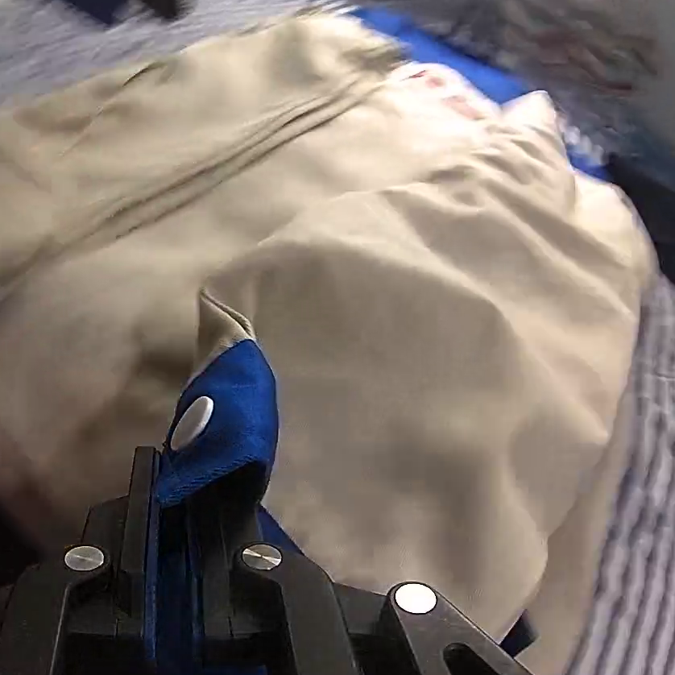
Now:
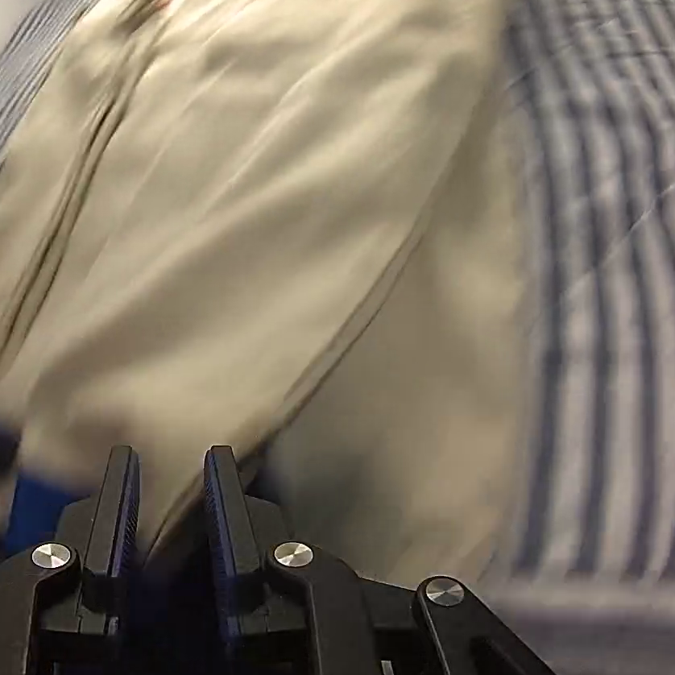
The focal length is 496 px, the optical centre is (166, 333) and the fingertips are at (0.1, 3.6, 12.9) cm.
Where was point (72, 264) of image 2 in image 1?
[213, 210]
